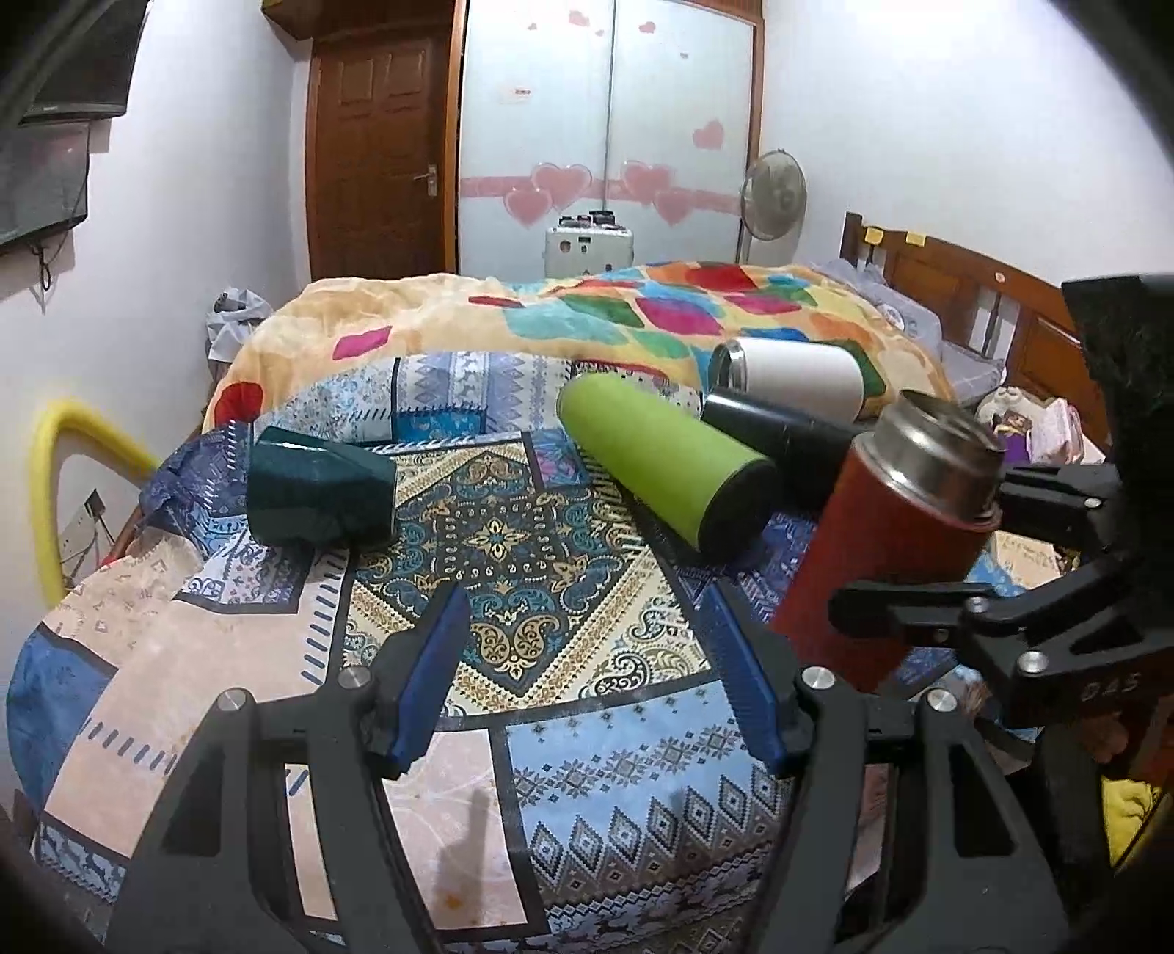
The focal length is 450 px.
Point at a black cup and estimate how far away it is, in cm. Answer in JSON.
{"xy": [793, 448], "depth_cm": 27.3}
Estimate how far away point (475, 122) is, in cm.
151.6
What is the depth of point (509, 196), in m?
1.756
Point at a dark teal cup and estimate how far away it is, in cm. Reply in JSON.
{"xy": [318, 487], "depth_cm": 21.2}
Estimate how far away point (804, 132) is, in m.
1.448
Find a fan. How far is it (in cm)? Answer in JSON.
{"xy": [773, 195], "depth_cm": 148.5}
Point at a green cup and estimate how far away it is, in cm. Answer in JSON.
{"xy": [660, 458], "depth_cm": 25.0}
